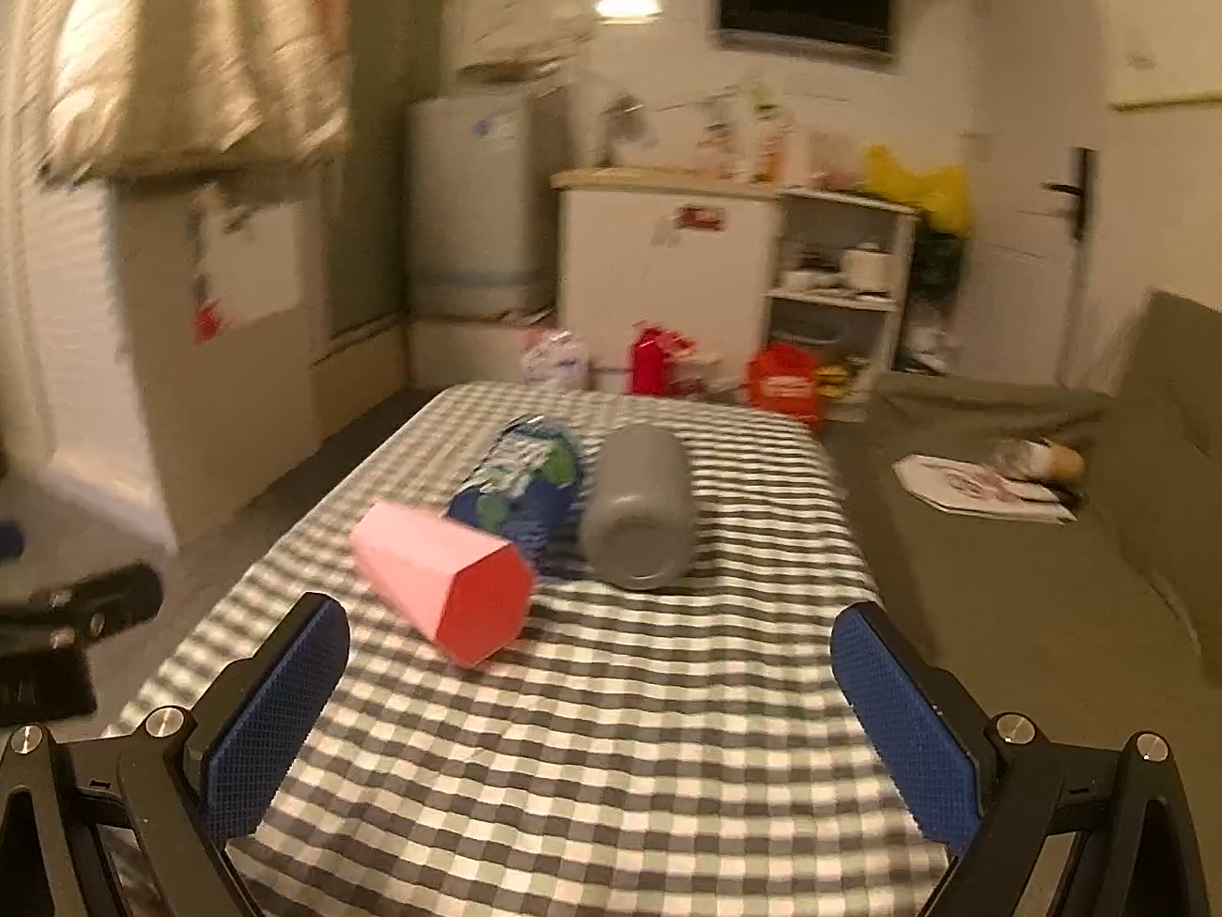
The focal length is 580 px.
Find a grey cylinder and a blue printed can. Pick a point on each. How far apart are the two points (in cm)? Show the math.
Grey cylinder: at (638, 533), depth ≈ 31.8 cm
Blue printed can: at (523, 490), depth ≈ 31.7 cm
Difference across the image ≈ 6.7 cm
Depth difference = 31.8 - 31.7 = 0.1 cm
Straight-line distance = sqrt(difference across the image^2 + depth difference^2) = sqrt(6.7^2 + 0.1^2) = 6.7 cm
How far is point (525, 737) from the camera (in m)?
0.24
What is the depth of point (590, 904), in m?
0.16
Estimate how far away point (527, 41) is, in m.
2.03
